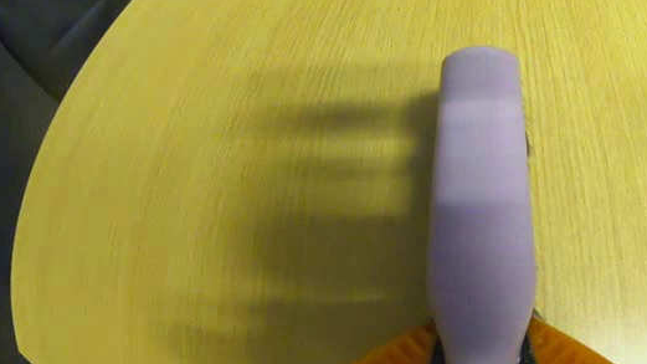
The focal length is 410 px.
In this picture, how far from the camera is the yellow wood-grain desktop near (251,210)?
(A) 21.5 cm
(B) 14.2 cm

A

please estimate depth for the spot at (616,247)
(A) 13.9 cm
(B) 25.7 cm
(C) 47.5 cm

A

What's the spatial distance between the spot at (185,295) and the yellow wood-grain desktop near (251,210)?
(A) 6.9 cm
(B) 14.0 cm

A

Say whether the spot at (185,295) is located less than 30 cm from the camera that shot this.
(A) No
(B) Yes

B

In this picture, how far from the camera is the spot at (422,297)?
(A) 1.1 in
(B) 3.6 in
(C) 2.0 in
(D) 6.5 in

D

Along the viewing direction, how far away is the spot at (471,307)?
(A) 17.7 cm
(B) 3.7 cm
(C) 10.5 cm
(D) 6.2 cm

C

